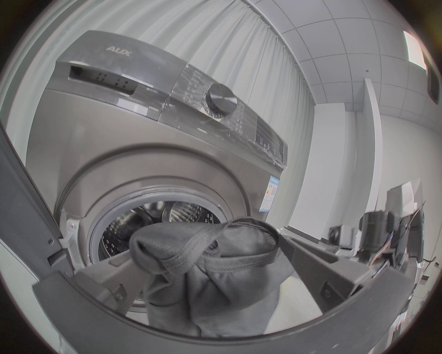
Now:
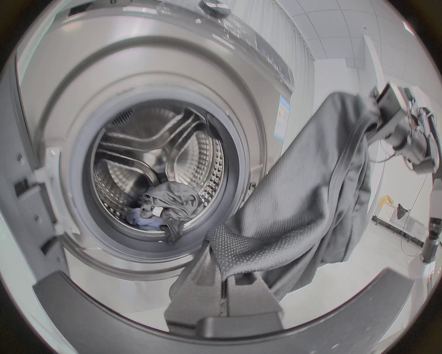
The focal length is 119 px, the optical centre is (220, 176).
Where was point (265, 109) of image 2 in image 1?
[253, 193]
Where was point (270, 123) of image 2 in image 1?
[256, 202]
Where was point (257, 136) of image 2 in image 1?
[242, 215]
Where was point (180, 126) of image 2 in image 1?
hidden
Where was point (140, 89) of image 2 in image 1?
[148, 193]
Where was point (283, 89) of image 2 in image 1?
[275, 169]
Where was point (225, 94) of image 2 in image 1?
[219, 188]
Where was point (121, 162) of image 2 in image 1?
hidden
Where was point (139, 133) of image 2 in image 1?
hidden
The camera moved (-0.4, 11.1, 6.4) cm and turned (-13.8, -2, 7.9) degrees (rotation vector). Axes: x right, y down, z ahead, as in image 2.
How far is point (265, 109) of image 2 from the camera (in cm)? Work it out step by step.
Match in image 1: (253, 193)
Lens distortion: too large to triangulate
Estimated depth ≈ 24.3 cm
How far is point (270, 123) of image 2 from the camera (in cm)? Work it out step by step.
Match in image 1: (256, 202)
Lens distortion: too large to triangulate
Estimated depth ≈ 26.6 cm
